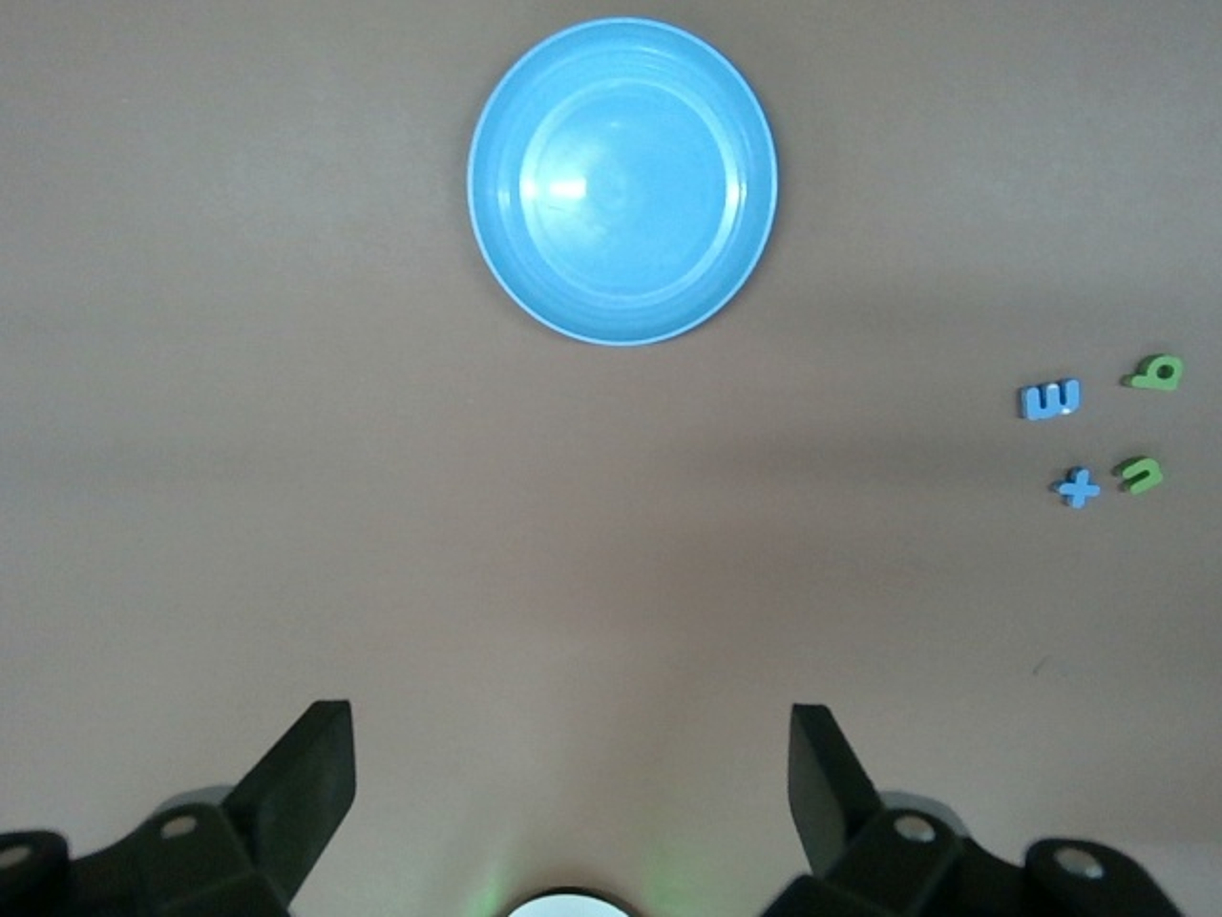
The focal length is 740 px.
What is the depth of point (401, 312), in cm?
52.8
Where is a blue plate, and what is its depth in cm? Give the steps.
Location: (621, 170)
Edges: (468, 182), (776, 182)
Apparent size = 776 - 468 = 308 px
Physical size ~ 19.8 cm
Distance = focal length * physical size / apparent size = 740 * 19.8 / 308 = 47.6 cm
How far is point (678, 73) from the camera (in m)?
0.465
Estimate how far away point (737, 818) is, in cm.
65.0
